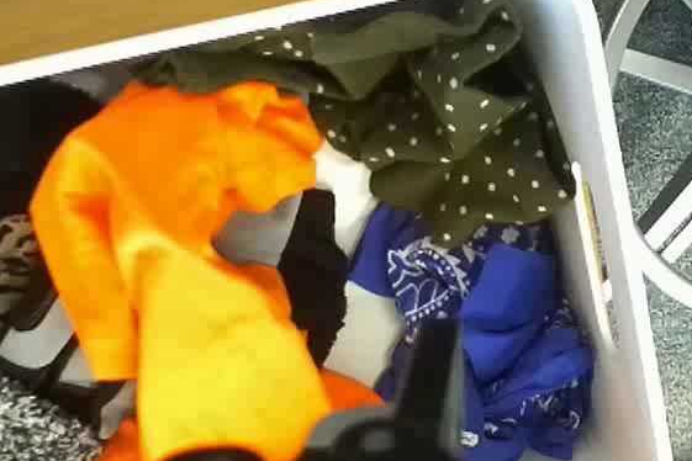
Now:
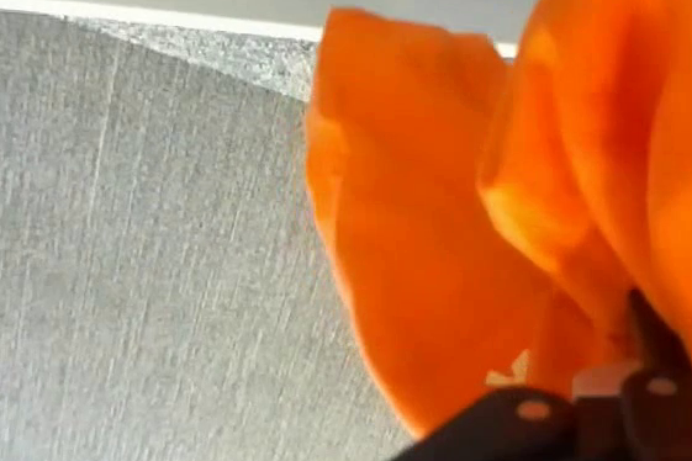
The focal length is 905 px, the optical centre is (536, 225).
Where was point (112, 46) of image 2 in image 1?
out of view
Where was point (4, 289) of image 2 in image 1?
out of view
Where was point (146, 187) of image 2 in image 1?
out of view
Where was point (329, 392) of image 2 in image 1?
out of view
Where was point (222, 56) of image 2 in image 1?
out of view
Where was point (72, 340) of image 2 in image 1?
out of view
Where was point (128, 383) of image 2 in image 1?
out of view
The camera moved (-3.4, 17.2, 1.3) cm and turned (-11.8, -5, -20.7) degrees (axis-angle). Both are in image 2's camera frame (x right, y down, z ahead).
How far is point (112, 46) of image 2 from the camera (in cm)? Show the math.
In image 1: out of view, so can't triangulate
Depth by eye ~ 126.4 cm
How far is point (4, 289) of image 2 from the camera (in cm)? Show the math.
In image 1: out of view, so can't triangulate
Depth by eye ~ 148.7 cm
